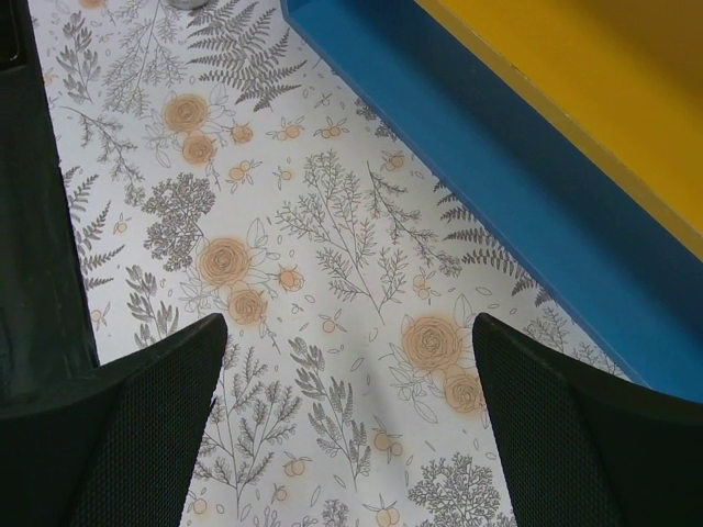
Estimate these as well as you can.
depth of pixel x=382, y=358 Close to 315 millimeters.
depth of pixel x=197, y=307 Close to 328 millimeters.
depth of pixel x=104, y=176 Close to 363 millimeters.
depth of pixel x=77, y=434 Close to 69 millimeters.
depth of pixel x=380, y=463 Close to 294 millimeters.
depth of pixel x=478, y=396 Close to 306 millimeters.
